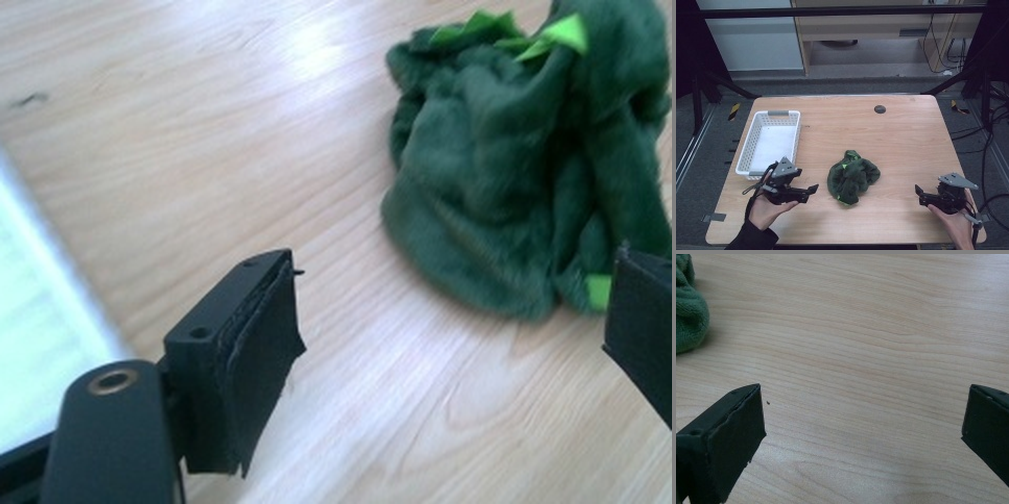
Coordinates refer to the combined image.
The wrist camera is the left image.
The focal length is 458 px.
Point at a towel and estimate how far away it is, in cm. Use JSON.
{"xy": [530, 166], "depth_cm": 18.1}
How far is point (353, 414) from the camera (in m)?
0.189
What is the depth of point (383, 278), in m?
0.223
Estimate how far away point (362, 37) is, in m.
0.325
